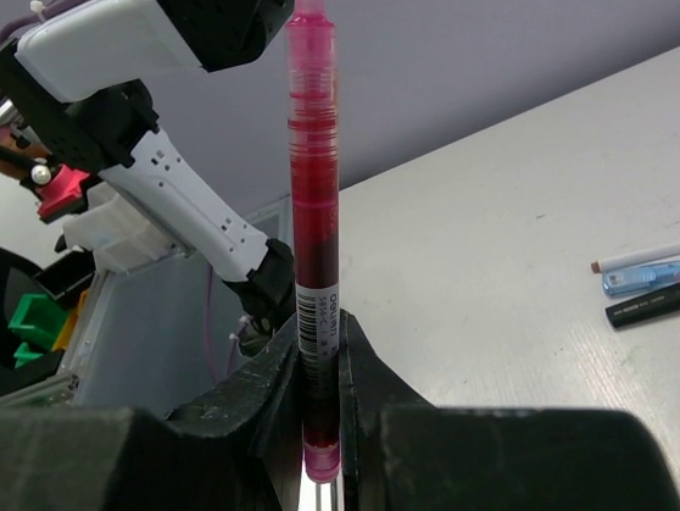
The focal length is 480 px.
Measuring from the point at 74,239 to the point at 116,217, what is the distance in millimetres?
116

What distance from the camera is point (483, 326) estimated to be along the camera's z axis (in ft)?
1.838

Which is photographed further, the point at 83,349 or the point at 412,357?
the point at 83,349

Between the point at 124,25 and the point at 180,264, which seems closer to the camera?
the point at 124,25

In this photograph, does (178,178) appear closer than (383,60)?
Yes

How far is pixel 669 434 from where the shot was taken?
0.410 meters

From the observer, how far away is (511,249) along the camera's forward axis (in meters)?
0.608

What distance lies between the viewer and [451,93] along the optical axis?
772 mm

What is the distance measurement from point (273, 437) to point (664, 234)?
0.594 metres

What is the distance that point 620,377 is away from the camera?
0.457 meters

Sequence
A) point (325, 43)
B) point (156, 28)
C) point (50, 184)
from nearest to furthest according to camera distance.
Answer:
point (325, 43), point (156, 28), point (50, 184)

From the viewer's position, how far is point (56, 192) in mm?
1393

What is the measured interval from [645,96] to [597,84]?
77 millimetres

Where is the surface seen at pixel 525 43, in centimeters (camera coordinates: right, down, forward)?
(28.0, -31.9, 72.0)

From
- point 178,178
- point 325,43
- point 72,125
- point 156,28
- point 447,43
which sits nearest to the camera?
point 325,43

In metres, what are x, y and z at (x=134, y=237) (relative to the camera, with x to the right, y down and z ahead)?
(-0.406, -0.036, 0.945)

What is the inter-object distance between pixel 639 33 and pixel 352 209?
19.97 inches

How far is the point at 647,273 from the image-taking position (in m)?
0.493

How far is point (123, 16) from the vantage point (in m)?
0.295

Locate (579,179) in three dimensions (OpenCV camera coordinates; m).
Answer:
(0.314, -0.099, 0.626)

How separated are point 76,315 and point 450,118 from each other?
46.26 inches

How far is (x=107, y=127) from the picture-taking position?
43.0cm

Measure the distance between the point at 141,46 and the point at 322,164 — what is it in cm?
27.7
